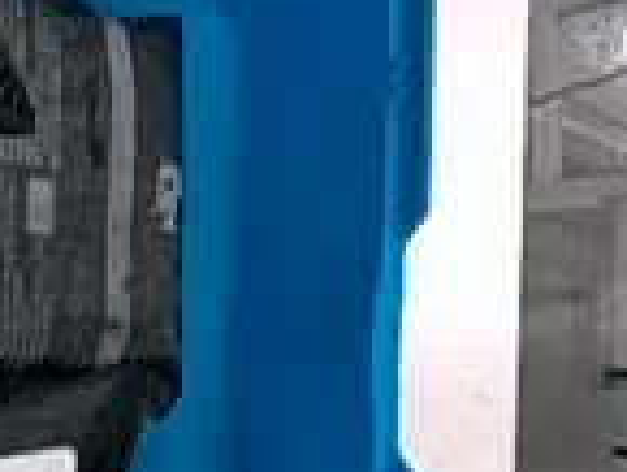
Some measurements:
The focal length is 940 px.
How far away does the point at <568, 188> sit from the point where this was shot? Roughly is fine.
about 124 cm
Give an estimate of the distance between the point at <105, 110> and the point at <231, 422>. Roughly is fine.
about 13 cm
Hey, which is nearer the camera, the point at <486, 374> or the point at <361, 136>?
the point at <361, 136>
